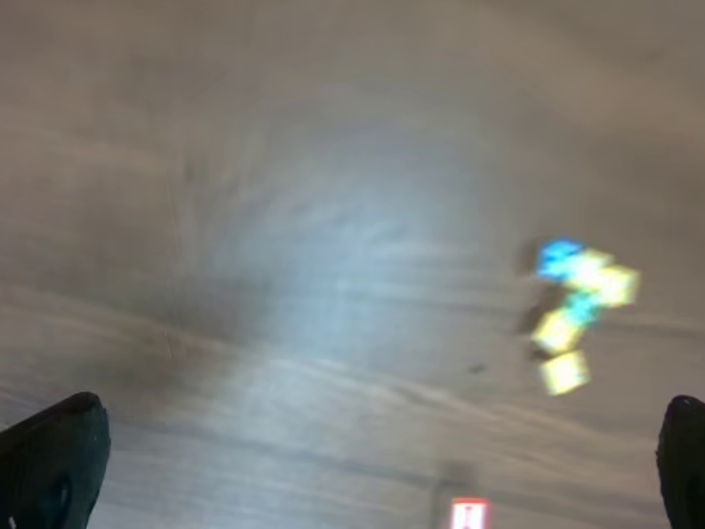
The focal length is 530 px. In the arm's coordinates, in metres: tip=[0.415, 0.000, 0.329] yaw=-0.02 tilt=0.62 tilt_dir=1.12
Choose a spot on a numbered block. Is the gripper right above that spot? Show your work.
Numbered block: pixel (563, 371)
Spot straight below the gripper: (249, 318)
Offset right in the image ≈ 0.265 m
Offset up in the image ≈ -0.044 m
Image right, in the arm's axes = (cos(yaw), sin(yaw)) = (cos(-0.02), sin(-0.02)) = (1.000, -0.020)
Image up, in the arm's axes = (-sin(yaw), cos(yaw)) = (0.020, 1.000)
Move = offset right * image right + offset up * image up = 0.265 * (1.000, -0.020) + (-0.044) * (0.020, 1.000) = (0.264, -0.049) m
Goal = tip + move = (0.415, 0.000) + (0.264, -0.049) = (0.679, -0.049) m
Length of the move = sqrt(0.264^2 + (-0.049)^2) = 0.269 m
Lined up (within 0.02 m)? 0.269 >= 0.02, so no
